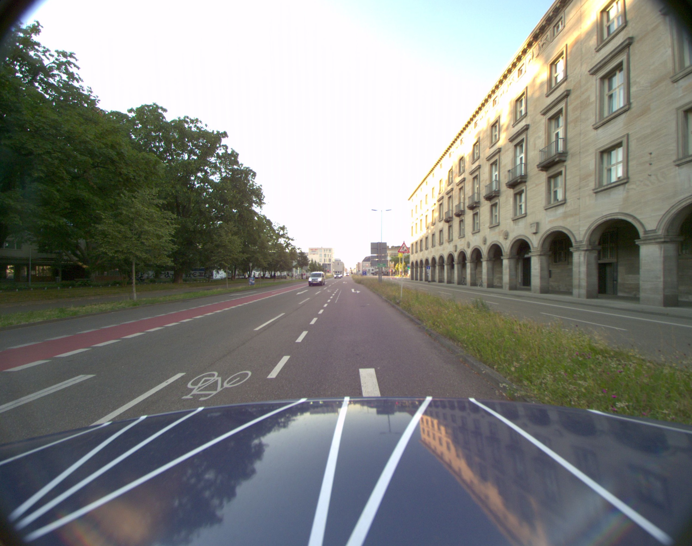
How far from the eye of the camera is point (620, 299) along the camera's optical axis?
1500 centimetres

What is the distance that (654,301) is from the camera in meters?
11.7

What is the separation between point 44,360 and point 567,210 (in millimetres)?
24772

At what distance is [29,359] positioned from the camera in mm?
5179

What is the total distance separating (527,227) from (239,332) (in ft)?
75.1

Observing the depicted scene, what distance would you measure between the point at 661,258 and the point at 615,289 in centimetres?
643

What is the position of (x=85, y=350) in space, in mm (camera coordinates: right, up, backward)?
(-6143, -1761, -5690)

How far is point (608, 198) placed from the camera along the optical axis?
1373 centimetres

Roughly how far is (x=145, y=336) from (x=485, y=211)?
97.6 feet

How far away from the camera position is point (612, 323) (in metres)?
8.66

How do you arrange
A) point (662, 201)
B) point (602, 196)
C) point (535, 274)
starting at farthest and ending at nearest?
point (535, 274)
point (602, 196)
point (662, 201)

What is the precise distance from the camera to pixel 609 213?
13717mm

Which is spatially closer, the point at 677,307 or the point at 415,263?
the point at 677,307

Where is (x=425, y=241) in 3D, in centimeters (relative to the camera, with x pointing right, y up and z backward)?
(1533, 671, -4794)

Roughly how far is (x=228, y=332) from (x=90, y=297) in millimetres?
15867

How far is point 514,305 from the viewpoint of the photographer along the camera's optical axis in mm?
13132

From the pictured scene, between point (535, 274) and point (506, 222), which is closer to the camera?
point (535, 274)

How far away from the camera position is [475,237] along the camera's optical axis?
2845 centimetres

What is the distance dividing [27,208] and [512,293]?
2937cm

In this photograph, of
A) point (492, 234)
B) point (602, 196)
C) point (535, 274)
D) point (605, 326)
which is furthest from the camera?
point (492, 234)

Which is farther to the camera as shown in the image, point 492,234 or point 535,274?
point 492,234

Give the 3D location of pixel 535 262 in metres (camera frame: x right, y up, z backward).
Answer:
(14.86, 1.03, -19.22)

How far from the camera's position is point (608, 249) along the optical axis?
17098mm
